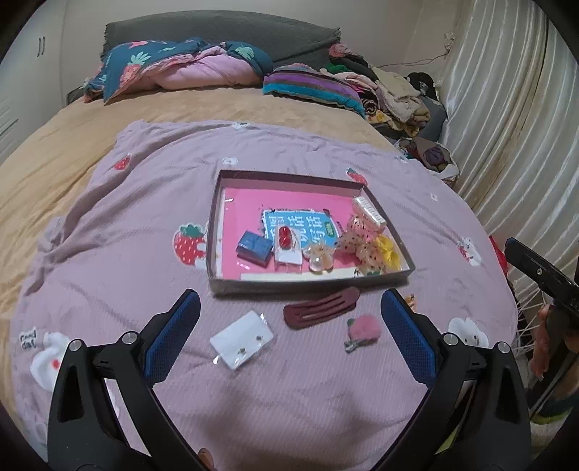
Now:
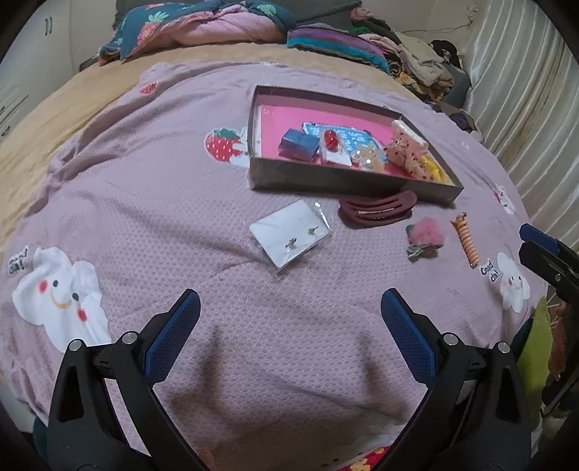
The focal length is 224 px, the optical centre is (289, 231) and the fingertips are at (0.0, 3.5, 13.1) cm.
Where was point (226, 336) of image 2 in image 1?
[200, 413]
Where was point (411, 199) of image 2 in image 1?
[354, 295]
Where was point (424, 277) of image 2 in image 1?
[360, 364]
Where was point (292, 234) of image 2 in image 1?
[243, 342]
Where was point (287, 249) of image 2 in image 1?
[239, 354]
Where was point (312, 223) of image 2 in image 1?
[259, 331]
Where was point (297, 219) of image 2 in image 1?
[248, 329]
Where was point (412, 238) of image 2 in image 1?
[350, 333]
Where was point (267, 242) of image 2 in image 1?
[223, 351]
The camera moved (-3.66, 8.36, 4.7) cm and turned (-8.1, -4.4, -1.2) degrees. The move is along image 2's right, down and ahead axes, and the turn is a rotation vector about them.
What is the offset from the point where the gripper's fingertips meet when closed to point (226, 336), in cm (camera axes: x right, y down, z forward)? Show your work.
In image 1: (200, 413)
Lens distortion: too large to triangulate
Depth ≈ 13.9 cm
Right of the camera ≈ -4.4 cm
Down from the camera ≈ 7.3 cm
Offset = (right, down, depth) − fingertips = (-4.4, 7.3, 13.9) − (0.0, 3.5, 13.1) = (-4.4, 3.8, 0.8) cm
Would the fingertips close on that exact spot? no
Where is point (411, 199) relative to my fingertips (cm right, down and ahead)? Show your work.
In image 1: (354, 295)
Lens distortion: too large to triangulate
Depth ≈ 23.0 cm
Right of the camera ≈ 14.2 cm
Down from the camera ≈ -3.7 cm
Offset = (right, down, depth) − fingertips = (14.2, -3.7, 23.0) − (0.0, 3.5, 13.1) = (14.2, -7.2, 9.9) cm
Would the fingertips close on that exact spot? no
